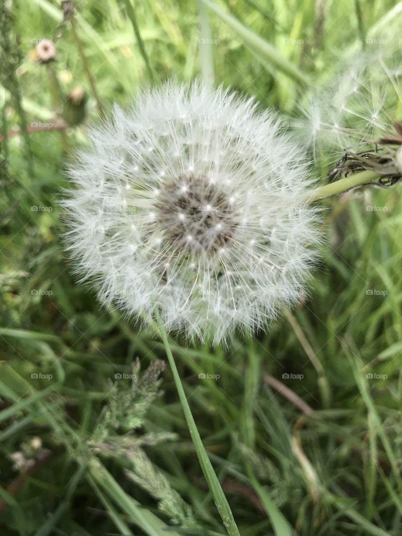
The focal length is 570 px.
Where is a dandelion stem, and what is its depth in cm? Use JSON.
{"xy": [86, 65], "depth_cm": 16.0}
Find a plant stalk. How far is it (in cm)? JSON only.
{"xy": [342, 185], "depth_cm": 12.2}
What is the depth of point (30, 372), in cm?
17.0
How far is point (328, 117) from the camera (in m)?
0.140
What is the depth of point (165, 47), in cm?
19.6
